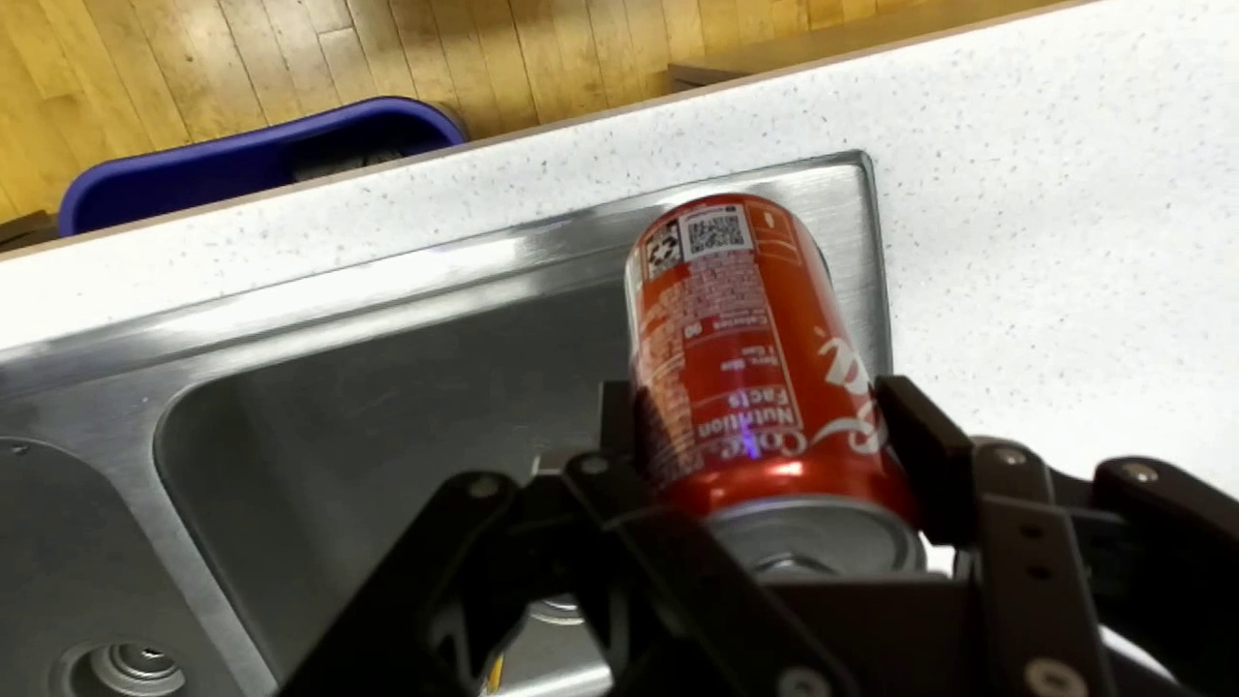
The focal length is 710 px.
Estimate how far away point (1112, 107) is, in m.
0.381
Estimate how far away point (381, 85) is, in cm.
117.9
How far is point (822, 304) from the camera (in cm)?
15.4
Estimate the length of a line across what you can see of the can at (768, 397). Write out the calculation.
True size ≈ 4.9 cm
Edges: (638, 445), (862, 363)
Size in pixels = sqrt((862 - 638)^2 + (445 - 363)^2) = 239 px
